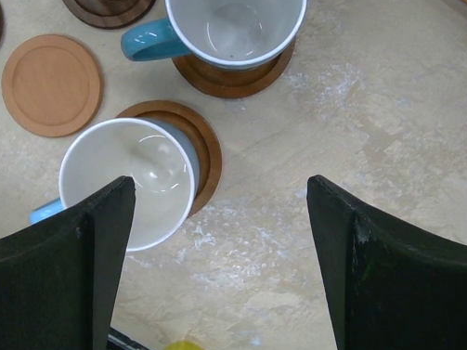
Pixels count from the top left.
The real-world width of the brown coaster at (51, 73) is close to ninety millimetres.
